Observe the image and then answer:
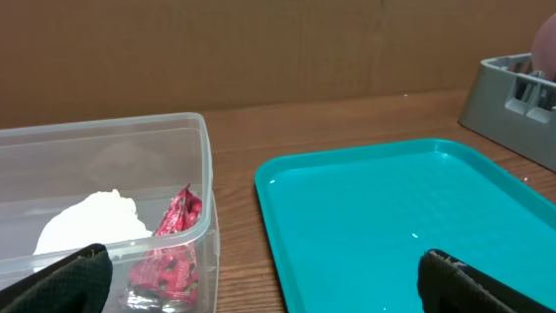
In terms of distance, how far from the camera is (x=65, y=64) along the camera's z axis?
518mm

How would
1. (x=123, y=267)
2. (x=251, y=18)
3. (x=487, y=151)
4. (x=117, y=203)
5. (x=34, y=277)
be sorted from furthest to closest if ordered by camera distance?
1. (x=251, y=18)
2. (x=487, y=151)
3. (x=117, y=203)
4. (x=123, y=267)
5. (x=34, y=277)

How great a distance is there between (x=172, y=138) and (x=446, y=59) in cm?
56.7

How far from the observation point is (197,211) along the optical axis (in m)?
0.33

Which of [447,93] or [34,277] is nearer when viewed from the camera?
[34,277]

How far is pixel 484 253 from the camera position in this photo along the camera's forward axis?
308mm

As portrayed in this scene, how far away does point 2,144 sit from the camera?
0.30 metres

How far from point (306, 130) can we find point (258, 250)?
0.26 metres

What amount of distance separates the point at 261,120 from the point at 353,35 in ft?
0.75

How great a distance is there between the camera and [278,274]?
29.2 cm

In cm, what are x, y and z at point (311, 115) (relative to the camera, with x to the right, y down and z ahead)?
(6.0, -7.4, 58.1)

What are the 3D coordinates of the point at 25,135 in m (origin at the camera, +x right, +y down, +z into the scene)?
(-0.249, -0.021, 0.305)

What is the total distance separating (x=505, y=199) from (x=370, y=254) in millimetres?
190

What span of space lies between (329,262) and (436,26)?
52.1cm

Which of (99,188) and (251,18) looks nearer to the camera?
(99,188)

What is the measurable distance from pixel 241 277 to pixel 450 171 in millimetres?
300

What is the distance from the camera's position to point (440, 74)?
0.66m

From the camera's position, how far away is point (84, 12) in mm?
484

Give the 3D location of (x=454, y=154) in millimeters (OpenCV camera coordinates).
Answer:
(243, -4, 450)

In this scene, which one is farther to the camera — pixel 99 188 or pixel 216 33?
pixel 216 33

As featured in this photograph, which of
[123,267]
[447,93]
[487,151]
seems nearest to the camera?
[123,267]

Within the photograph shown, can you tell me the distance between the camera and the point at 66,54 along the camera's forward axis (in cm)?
51.0

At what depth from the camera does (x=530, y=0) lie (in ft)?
2.01
